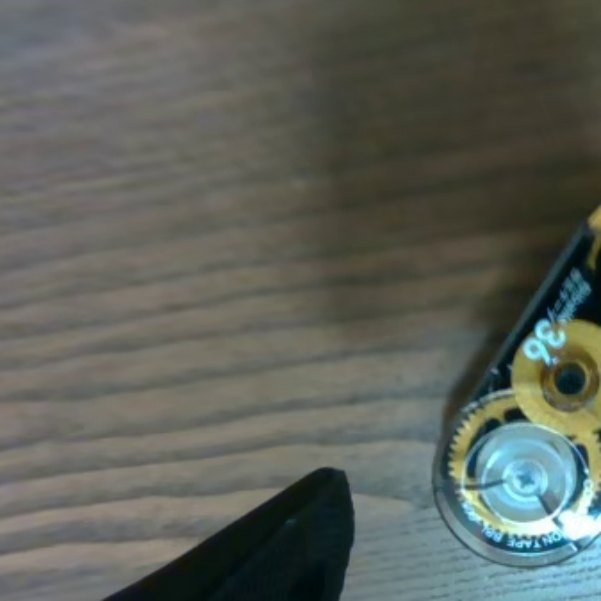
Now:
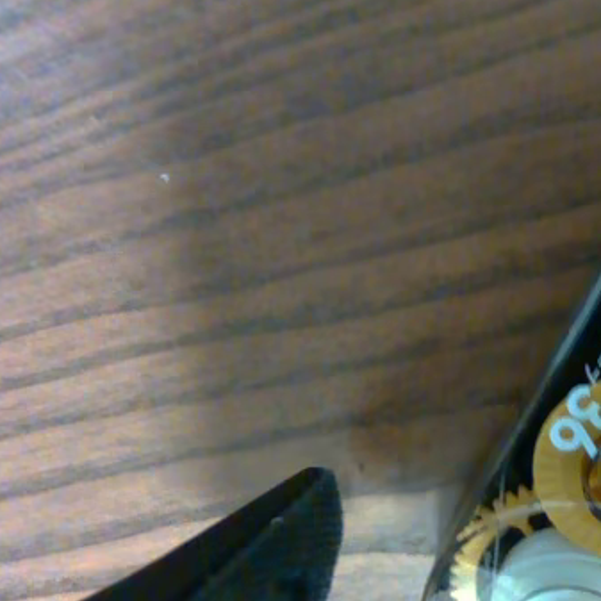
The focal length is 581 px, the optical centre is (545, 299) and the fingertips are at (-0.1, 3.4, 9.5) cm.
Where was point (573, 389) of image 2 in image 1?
[539, 322]
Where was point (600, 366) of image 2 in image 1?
[555, 309]
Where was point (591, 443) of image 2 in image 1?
[547, 355]
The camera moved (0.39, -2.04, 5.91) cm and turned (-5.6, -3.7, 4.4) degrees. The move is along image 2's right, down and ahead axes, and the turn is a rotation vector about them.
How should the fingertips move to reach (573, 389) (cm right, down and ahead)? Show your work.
In image 1: (539, 322)
Lens distortion: small
Without the rotation = (539, 322) rotated by (5.6, 3.7, -4.4) degrees = (576, 264)
Shift in y = 264 − 389 = -125 px
Pixels from centre = 264 − 299 = -35 px
Depth = (focal length × move down − pixels from centre × move ahead) / shift = (581 × (-2.04) − (-35) × 5.91) / (-125) = (-1185.24 − (-206.85)) / (-125) = -978.39 / (-125) = 7.8 cm
Right of the camera = (x − centre x) × depth / focal length = (573 − 545) × 7.8 / 581 = 0.4 cm
Down from the camera = (y − centre y) × depth / focal length = (389 − 299) × 7.8 / 581 = 1.2 cm
Offset = (right, down, depth) − fingertips = (0.4, 1.2, 7.8) − (-0.1, 3.4, 9.5) = (0.5, -2.2, -1.7) cm
Between the fingers? no
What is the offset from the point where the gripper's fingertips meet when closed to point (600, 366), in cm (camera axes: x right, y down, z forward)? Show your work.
In image 1: (555, 309)
Lens distortion: small
Without the rotation = (555, 309) rotated by (5.6, 3.7, -4.4) degrees = (591, 250)
Shift in y = 250 − 366 = -116 px
Pixels from centre = 250 − 299 = -49 px
Depth = (focal length × move down − pixels from centre × move ahead) / shift = (581 × (-2.04) − (-49) × 5.91) / (-116) = (-1185.24 − (-289.59)) / (-116) = -895.65 / (-116) = 7.7 cm
Right of the camera = (x − centre x) × depth / focal length = (600 − 545) × 7.7 / 581 = 0.7 cm
Down from the camera = (y − centre y) × depth / focal length = (366 − 299) × 7.7 / 581 = 0.9 cm
Offset = (right, down, depth) − fingertips = (0.7, 0.9, 7.7) − (-0.1, 3.4, 9.5) = (0.8, -2.5, -1.8) cm
Between the fingers? no
